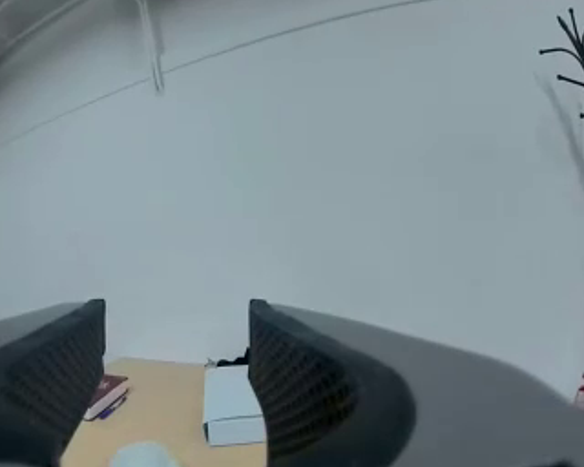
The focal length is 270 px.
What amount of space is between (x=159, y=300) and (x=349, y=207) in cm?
82.2

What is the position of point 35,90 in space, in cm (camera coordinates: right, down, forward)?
(-169.9, -95.3, 114.9)

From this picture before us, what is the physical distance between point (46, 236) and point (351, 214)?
1489mm

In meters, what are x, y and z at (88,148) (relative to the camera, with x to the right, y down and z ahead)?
(-1.029, -0.416, 1.108)

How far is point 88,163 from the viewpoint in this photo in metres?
1.104

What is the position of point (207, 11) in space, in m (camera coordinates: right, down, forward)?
(-0.357, -1.173, 1.132)

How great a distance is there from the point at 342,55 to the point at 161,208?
1034 mm

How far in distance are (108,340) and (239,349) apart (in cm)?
59.9

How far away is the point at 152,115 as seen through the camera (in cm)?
110.6

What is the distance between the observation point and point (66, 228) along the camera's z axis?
3.582 feet

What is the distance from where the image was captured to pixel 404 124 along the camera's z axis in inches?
42.14

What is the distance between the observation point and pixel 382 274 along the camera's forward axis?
1045 mm

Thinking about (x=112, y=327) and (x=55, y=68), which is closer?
(x=112, y=327)

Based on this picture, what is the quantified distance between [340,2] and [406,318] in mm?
1351

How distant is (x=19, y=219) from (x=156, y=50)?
4.375 feet

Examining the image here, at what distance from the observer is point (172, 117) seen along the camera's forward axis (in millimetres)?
1104

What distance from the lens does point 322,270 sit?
1053mm

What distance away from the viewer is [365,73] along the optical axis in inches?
42.78

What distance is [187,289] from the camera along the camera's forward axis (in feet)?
3.486
